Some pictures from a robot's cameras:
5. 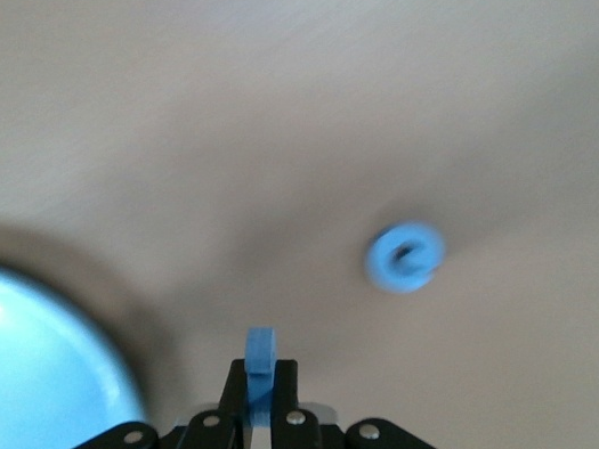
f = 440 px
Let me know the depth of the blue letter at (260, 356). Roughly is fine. 5 in.
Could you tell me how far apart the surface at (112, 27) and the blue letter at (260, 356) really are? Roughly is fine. 6 in.
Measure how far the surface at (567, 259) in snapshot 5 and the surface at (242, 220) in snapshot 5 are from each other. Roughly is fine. 6 in.
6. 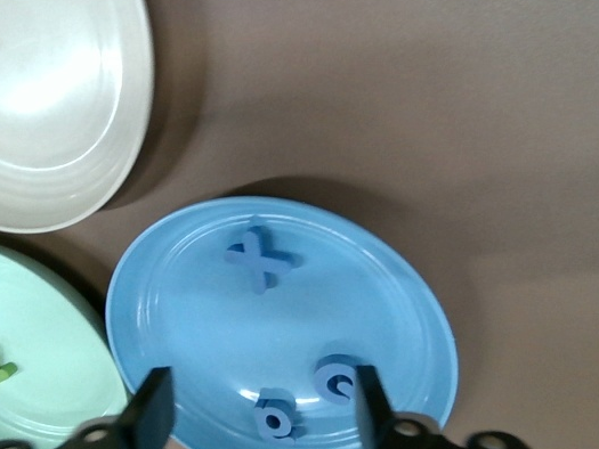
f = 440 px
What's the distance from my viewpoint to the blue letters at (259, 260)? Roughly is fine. 9 in.
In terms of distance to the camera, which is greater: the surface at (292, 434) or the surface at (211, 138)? The surface at (292, 434).
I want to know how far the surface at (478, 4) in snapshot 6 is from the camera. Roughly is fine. 7 in.
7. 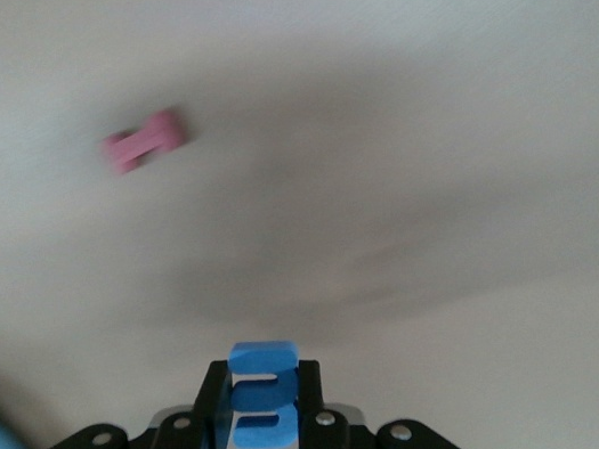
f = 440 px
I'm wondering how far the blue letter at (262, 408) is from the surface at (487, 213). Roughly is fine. 5 in.
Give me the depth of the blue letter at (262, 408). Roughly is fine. 6 in.
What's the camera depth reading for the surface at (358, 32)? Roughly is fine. 6 in.
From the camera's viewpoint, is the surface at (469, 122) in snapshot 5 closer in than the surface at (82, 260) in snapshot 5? Yes.
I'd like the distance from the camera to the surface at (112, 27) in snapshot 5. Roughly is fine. 7 in.
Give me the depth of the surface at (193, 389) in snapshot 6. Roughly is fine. 11 in.
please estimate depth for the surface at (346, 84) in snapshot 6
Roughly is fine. 8 in.
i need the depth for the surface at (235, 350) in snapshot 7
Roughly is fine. 6 in.
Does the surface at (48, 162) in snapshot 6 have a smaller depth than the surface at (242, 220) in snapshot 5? No.
